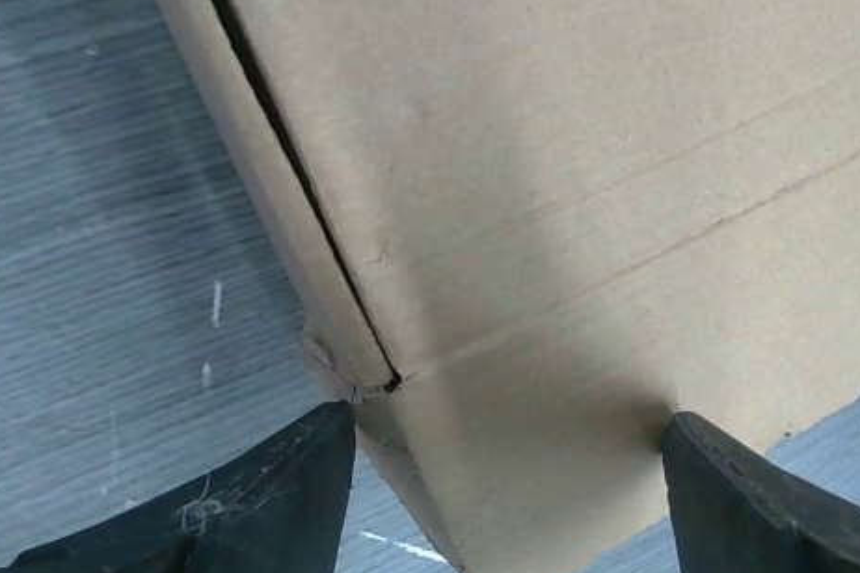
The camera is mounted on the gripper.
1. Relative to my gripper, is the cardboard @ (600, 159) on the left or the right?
Right, that's it.
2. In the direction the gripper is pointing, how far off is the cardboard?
Something like 22 millimetres.
